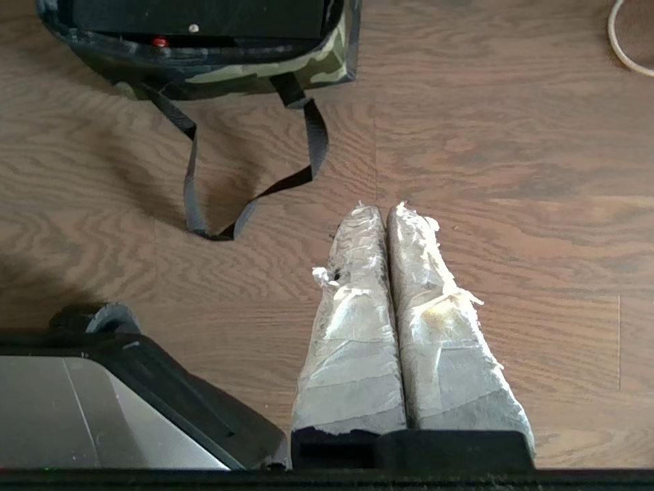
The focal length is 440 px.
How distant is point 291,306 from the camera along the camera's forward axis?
0.595 meters

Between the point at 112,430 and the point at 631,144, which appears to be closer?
the point at 112,430

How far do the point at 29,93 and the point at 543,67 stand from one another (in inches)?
27.40

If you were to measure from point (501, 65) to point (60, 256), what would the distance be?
2.142 ft

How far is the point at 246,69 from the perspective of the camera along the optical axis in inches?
17.62

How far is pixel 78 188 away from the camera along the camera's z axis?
2.019ft

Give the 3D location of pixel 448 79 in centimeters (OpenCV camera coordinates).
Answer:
(16.0, -21.8, 56.5)

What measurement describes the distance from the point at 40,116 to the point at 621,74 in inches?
30.77

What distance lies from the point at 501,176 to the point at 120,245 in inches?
20.59

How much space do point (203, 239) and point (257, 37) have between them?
274 mm

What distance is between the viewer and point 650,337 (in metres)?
0.551

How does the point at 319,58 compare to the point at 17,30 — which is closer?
the point at 319,58

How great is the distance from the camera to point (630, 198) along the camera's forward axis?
54.6 centimetres

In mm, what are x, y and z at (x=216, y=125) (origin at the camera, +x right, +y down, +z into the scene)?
(-147, -161, 594)

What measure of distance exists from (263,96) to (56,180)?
0.311 metres

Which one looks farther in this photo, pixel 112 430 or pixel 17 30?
pixel 17 30

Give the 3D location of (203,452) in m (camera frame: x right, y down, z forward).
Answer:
(-0.100, 0.169, 0.358)

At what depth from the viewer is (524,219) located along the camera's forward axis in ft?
1.834

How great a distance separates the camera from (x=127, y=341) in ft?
1.295

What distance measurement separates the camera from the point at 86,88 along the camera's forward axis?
608 millimetres

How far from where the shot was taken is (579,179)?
0.551 m
